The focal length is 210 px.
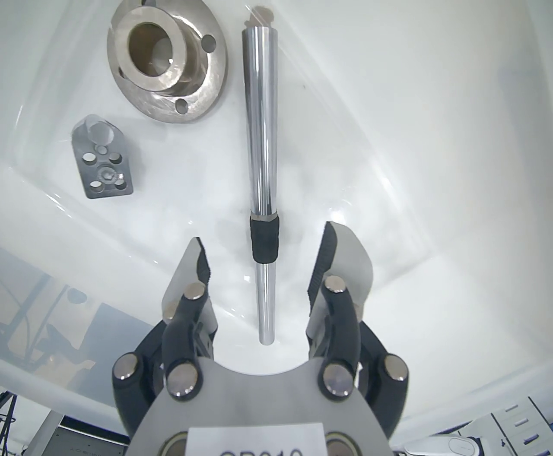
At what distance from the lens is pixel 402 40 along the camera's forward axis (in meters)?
0.097

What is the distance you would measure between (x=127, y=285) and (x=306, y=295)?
0.523 feet

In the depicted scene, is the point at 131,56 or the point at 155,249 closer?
the point at 131,56

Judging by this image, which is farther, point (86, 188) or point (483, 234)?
point (483, 234)

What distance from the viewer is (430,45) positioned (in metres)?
0.098

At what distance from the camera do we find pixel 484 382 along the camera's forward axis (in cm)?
31.1

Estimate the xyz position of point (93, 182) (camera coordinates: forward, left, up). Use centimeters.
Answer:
(12.5, 11.0, 2.7)

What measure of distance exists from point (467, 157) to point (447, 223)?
5.1 centimetres

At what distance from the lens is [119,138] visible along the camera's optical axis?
11.8 centimetres

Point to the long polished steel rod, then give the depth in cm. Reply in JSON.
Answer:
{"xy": [259, 128], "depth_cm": 11.1}

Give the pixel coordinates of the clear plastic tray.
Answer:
(433, 128)

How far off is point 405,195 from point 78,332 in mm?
336

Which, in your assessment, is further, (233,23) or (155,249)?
(155,249)

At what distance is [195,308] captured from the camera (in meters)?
0.080

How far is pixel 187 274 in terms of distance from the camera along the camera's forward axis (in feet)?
0.321

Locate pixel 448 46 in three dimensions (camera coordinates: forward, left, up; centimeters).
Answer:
(9.7, -9.5, 9.7)

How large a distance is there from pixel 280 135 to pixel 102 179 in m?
0.112

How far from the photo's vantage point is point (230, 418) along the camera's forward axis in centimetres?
5.1

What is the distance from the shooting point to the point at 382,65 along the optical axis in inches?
4.06
